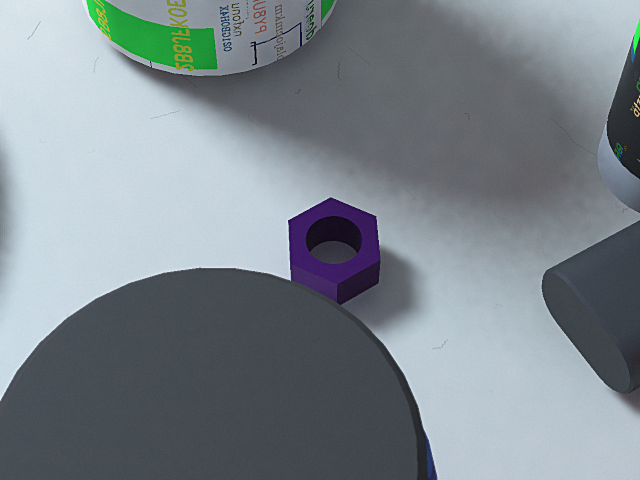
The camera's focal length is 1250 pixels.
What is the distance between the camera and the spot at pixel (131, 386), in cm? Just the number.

23.3

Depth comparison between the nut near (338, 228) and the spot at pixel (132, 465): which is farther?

nut near (338, 228)

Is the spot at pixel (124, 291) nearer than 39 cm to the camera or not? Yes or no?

yes

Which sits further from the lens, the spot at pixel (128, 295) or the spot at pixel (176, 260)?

spot at pixel (176, 260)

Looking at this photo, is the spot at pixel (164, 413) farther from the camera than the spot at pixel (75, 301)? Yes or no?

no

